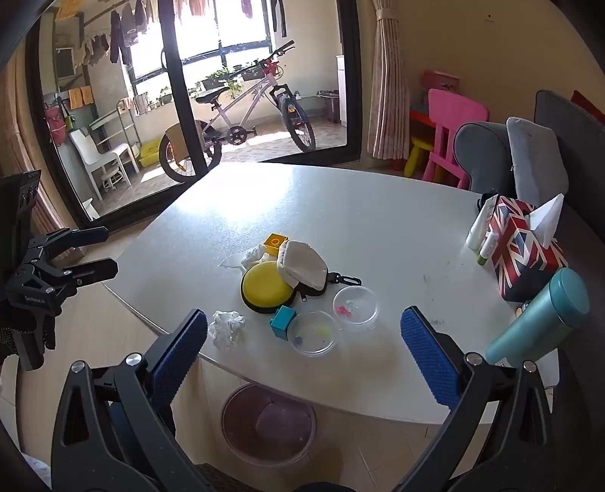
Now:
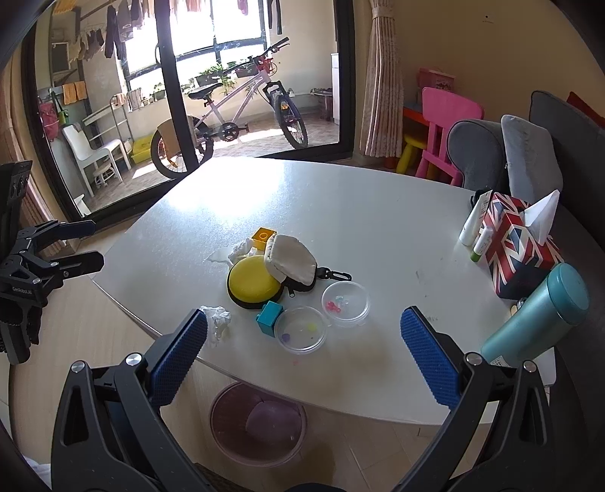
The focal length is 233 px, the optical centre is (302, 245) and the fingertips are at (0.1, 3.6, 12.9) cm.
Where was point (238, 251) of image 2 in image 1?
[251, 257]
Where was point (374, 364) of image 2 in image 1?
[383, 366]
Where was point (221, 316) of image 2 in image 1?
[235, 321]
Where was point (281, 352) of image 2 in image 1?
[294, 355]
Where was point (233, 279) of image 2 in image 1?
[247, 284]
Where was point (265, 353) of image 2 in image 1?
[277, 356]
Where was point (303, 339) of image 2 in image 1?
[315, 342]
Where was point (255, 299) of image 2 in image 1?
[268, 304]
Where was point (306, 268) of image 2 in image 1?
[318, 273]
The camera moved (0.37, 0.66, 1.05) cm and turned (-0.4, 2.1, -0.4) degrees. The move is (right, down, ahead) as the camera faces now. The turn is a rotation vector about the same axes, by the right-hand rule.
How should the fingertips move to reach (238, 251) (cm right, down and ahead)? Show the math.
Same point in image 1: (251, 257)
Lens distortion: small
With the camera's turn undone = (251, 257) rotated by (0.4, -2.1, 0.4) degrees = (242, 255)
Shift in x = 242 - 238 = 4 px, too small to triangulate
Depth: about 33.2 cm
Right of the camera: about -9.4 cm
Down from the camera: about 0.9 cm
Offset = (right, down, depth) - fingertips = (-9.4, 0.9, 33.2) - (0.1, 3.6, 12.9) = (-9.5, -2.7, 20.3) cm
If I closed now, would that point be between the fingertips? no
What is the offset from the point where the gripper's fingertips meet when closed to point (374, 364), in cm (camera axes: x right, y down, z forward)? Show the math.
Same point in image 1: (383, 366)
Lens distortion: too large to triangulate
Depth: about 23.5 cm
Right of the camera: about 8.4 cm
Down from the camera: about 13.8 cm
Offset = (right, down, depth) - fingertips = (8.4, 13.8, 23.5) - (0.1, 3.6, 12.9) = (8.3, 10.2, 10.6) cm
If I closed now, would that point be between the fingertips? no
